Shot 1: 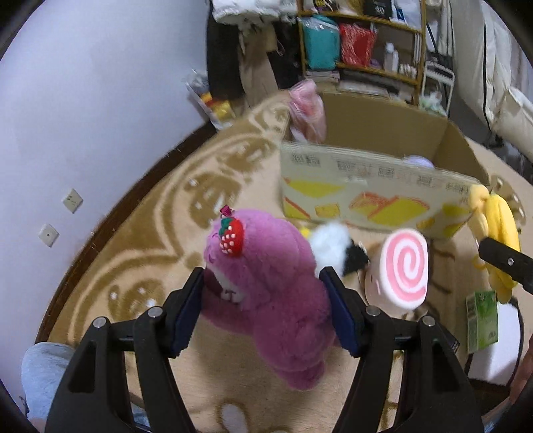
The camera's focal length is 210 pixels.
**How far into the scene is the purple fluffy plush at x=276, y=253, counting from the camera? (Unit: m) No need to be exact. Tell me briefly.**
Looks like 0.09m.

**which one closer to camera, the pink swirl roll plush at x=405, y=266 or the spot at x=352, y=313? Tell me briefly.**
Pretty sure it's the spot at x=352, y=313.

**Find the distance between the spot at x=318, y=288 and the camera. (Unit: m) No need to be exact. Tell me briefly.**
0.10m.

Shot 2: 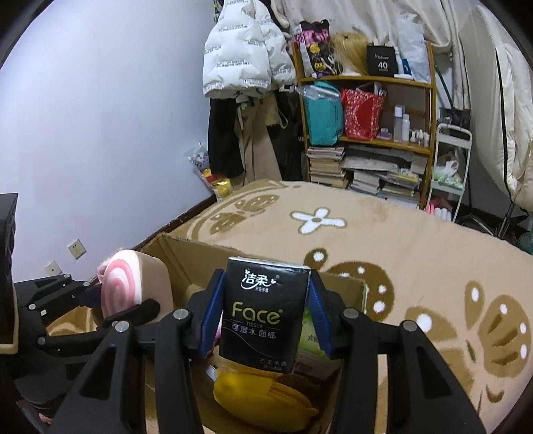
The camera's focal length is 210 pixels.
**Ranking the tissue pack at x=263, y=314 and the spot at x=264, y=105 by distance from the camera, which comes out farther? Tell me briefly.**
The spot at x=264, y=105 is the more distant one.

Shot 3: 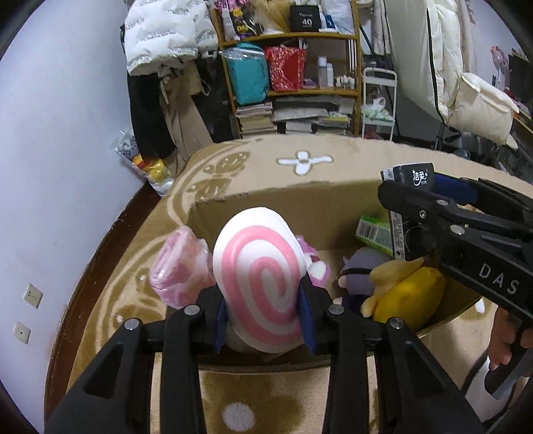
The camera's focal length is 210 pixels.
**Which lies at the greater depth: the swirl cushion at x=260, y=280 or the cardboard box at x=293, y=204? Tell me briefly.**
That's the cardboard box.

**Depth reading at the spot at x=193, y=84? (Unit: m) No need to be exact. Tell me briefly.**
Around 0.85m.

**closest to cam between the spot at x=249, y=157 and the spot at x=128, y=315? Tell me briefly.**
The closer one is the spot at x=128, y=315.

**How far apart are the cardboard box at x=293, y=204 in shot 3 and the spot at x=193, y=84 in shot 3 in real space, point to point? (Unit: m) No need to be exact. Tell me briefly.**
Roughly 1.02m in a straight line.

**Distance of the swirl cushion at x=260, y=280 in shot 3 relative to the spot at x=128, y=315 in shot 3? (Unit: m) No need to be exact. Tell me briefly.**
Just about 0.25m.

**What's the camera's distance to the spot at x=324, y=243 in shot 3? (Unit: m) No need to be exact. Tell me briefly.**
About 0.25m.

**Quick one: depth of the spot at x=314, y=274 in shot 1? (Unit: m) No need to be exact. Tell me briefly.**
0.10m from the camera.

